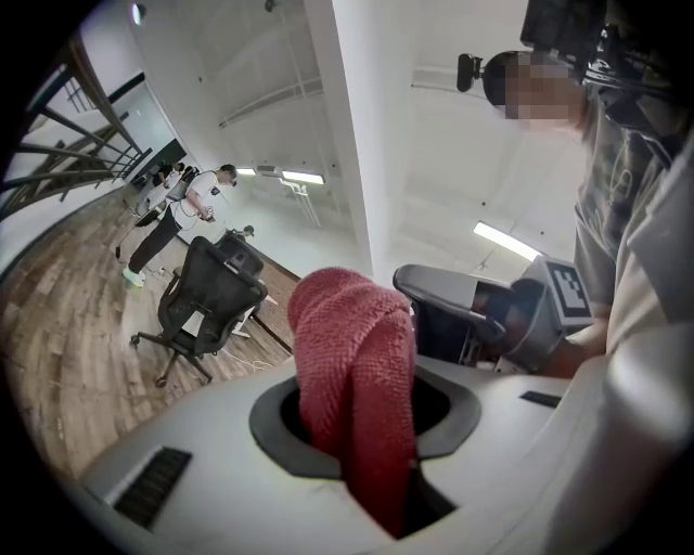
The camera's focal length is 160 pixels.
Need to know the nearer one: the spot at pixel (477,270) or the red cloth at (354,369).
The red cloth at (354,369) sits closer.
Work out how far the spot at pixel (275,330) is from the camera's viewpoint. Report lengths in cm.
About 298.7 cm.
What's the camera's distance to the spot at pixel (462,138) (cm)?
142.9 cm or so.
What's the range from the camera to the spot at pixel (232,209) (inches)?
The depth is 183.3 in.
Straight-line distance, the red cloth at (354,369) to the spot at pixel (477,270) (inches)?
Around 131.4 in, point to point.
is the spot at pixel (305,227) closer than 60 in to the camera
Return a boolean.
false
